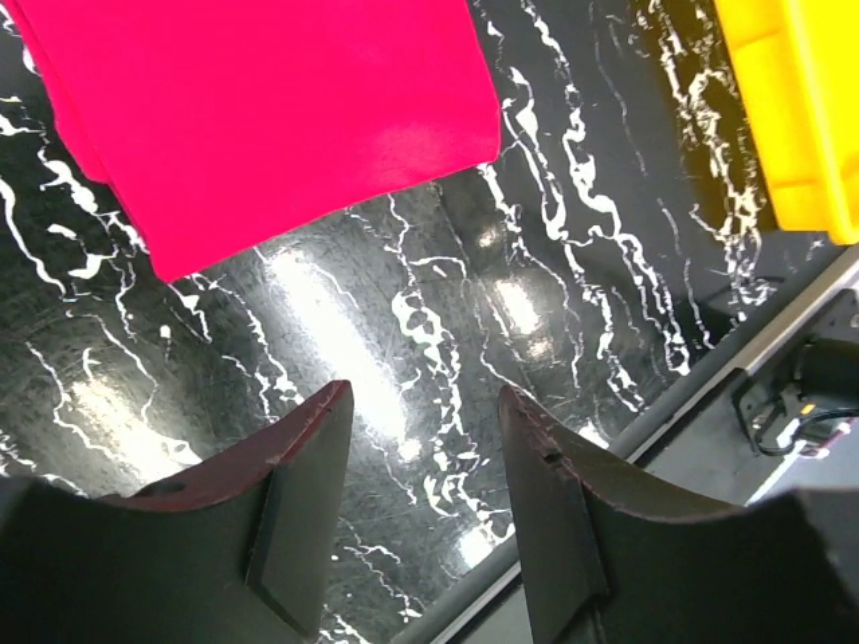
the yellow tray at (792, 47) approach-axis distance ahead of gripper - 13.0 inches.
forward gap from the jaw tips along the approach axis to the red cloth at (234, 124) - 6.7 inches.
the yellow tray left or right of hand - Right.
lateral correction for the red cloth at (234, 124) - Left.
